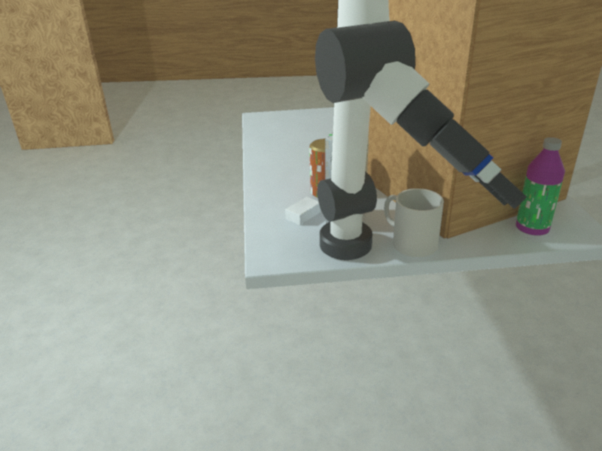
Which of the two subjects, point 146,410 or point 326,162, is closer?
point 326,162

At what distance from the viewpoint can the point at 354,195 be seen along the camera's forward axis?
0.948m

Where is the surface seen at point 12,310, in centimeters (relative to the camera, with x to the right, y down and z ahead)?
(-103.1, 30.5, 191.7)

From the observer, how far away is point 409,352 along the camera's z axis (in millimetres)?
1688

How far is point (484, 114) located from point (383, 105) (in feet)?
1.445

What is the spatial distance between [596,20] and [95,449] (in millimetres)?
1516

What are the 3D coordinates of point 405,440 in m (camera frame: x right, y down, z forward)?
(0.276, 0.570, 1.423)

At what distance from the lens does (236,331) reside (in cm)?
179.2

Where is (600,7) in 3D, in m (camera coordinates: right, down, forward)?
(0.527, -0.384, 0.945)

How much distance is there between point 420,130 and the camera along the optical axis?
22.45 inches

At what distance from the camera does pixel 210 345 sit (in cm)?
174.2

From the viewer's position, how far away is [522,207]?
105.2 cm

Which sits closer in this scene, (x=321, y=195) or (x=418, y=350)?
(x=321, y=195)

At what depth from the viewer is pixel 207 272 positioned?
2.077m

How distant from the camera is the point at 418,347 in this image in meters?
1.706

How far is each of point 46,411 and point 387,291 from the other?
3.810 feet

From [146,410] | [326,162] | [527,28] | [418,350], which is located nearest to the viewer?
[527,28]

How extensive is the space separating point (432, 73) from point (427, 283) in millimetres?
1153

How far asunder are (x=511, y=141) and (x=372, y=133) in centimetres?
30.7

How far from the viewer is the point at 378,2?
60.8 cm

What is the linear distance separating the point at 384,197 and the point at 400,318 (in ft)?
2.436

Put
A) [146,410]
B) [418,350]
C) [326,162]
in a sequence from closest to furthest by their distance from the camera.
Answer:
[326,162], [146,410], [418,350]

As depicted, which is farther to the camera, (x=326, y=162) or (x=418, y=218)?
(x=326, y=162)
